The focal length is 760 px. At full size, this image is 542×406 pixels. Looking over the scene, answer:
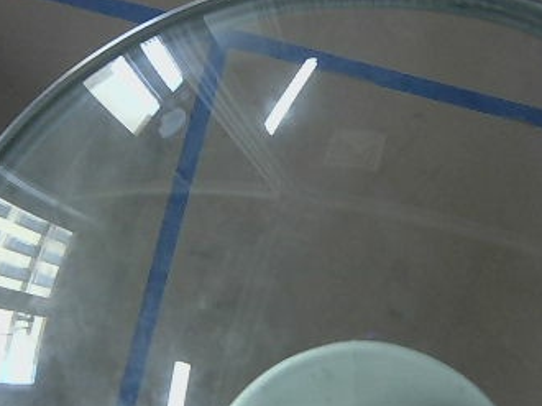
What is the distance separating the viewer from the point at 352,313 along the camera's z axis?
1.229 feet

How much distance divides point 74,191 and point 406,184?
198mm

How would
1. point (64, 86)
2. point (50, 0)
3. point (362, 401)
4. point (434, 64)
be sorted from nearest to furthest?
1. point (362, 401)
2. point (64, 86)
3. point (434, 64)
4. point (50, 0)

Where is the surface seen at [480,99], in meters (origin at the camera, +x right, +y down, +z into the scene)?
(0.110, -0.054, 0.392)

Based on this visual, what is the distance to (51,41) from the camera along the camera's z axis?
1.357ft

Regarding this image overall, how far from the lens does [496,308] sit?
0.409 metres

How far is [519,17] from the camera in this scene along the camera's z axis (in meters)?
0.206

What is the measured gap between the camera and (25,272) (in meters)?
0.236

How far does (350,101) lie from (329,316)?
0.106 m

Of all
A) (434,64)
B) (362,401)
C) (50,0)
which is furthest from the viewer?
(50,0)

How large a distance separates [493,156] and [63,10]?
244mm

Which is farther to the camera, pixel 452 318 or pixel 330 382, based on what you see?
pixel 452 318

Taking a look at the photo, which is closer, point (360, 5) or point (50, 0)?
point (360, 5)

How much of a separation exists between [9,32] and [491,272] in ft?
0.953

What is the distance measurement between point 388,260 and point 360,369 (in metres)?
0.223

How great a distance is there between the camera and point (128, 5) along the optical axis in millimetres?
414

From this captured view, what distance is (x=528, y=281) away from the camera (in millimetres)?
411

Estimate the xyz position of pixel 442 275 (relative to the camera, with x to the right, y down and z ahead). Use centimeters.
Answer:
(9.1, 3.8, 39.8)

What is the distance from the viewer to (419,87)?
1.268 feet

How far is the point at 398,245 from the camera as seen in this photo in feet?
1.259

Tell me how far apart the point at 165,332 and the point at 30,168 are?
0.121 m

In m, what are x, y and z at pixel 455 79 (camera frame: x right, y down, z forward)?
(0.096, -0.064, 0.388)
